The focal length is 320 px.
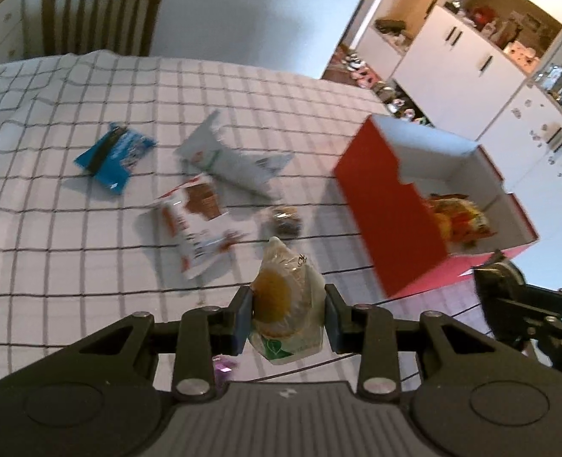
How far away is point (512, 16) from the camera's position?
1.55m

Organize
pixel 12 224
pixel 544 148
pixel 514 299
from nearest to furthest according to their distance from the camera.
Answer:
pixel 514 299, pixel 12 224, pixel 544 148

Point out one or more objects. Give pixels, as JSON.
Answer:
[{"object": "clear-wrapped pastry", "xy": [282, 299]}]

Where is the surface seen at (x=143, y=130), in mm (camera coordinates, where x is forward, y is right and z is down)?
(386, -185, -129)

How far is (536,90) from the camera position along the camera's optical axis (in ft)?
4.45

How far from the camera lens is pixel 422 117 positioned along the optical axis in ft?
7.57

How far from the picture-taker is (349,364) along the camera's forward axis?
30.6 centimetres

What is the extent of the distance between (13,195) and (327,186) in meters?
0.41

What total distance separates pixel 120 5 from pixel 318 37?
0.82 metres

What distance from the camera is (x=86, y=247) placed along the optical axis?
0.28m

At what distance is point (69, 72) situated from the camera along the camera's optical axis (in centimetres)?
38.7

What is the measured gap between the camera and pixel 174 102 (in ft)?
1.43

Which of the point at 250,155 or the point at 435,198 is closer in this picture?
the point at 250,155

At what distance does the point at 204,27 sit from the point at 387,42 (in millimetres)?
2130

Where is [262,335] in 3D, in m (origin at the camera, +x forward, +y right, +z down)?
(0.136, -0.008, 0.047)

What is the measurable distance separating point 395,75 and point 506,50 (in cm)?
104.1

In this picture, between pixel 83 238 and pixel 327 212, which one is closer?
pixel 83 238

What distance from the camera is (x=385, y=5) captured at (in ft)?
7.96
